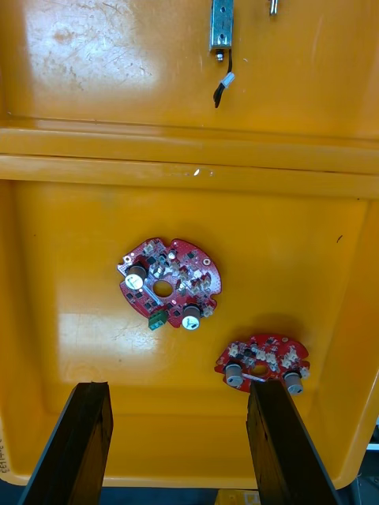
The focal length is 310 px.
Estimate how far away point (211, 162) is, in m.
0.188
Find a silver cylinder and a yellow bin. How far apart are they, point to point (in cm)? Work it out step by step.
Silver cylinder: at (233, 374), depth ≈ 30.3 cm
Yellow bin: at (100, 132), depth ≈ 18.7 cm
Offset in the image plane ≈ 21.9 cm
Depth offset = 30.3 - 18.7 = 11.6 cm
Distance = sqrt(offset in the image plane^2 + depth offset^2) = sqrt(21.9^2 + 11.6^2) = 24.8 cm
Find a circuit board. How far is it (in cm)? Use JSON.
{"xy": [191, 276], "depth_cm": 27.3}
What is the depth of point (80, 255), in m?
0.278
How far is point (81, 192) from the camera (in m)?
0.257
